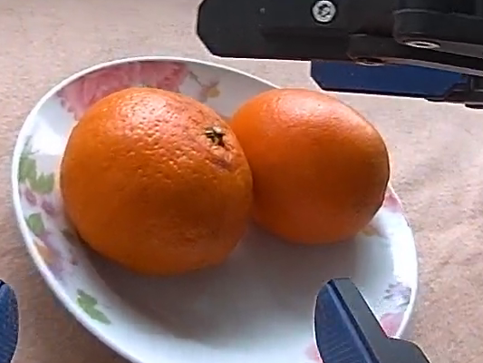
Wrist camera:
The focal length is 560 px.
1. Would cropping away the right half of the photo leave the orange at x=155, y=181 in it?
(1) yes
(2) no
1
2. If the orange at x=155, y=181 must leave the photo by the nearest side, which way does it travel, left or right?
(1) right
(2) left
2
